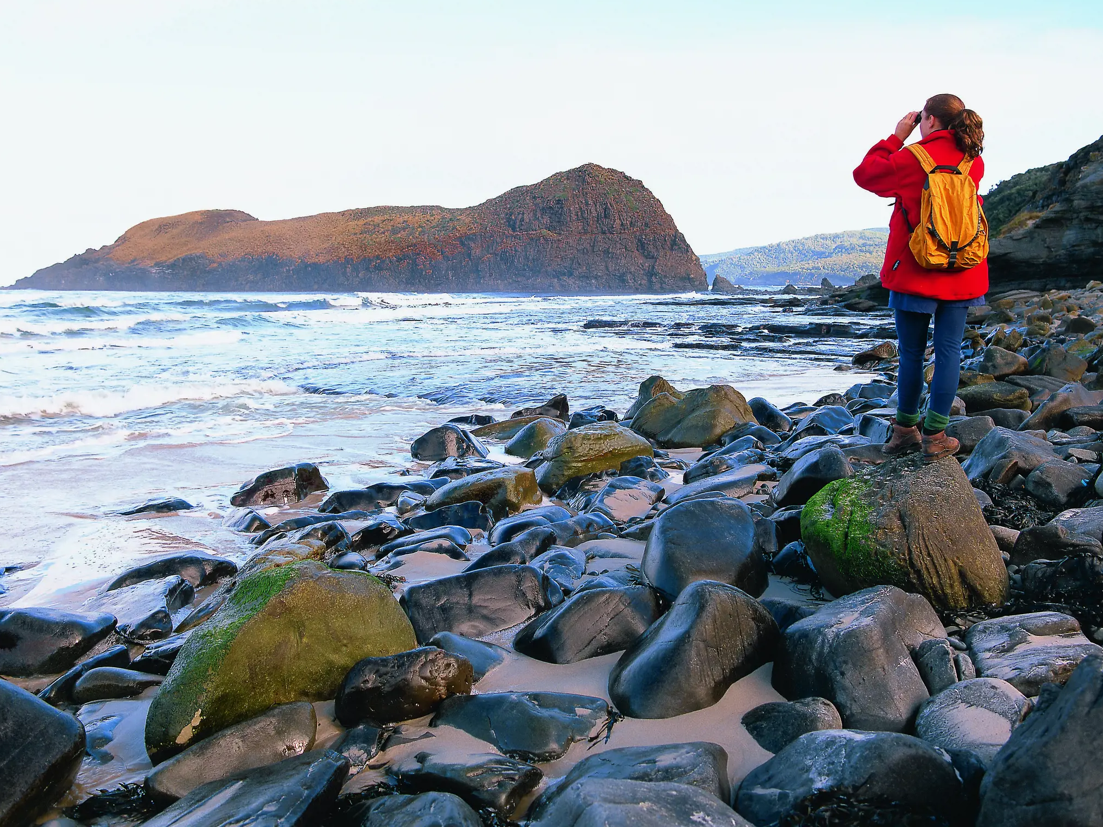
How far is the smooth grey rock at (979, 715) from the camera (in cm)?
204.1
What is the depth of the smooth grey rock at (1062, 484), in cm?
374.0
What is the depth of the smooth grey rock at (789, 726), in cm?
222.5
